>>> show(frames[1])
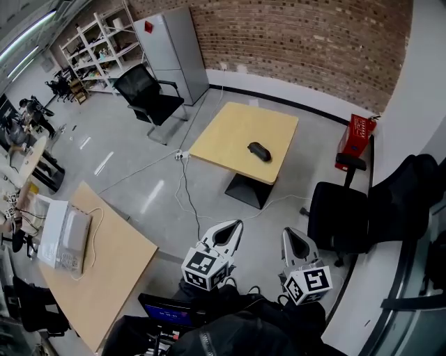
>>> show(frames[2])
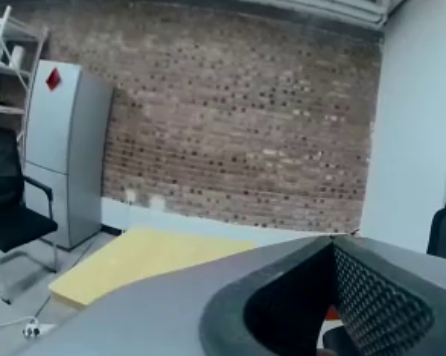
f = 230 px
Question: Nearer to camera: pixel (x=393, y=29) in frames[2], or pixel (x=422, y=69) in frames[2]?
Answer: pixel (x=422, y=69) in frames[2]

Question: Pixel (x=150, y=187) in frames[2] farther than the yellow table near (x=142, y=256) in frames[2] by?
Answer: 146 cm

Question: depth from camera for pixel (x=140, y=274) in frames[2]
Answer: 81 cm

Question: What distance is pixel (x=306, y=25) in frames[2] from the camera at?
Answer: 181 cm

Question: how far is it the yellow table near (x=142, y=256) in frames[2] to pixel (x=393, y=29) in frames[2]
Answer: 249 cm

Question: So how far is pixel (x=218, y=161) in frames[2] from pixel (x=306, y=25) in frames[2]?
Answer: 157 cm

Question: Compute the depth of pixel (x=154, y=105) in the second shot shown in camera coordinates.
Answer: 224 cm

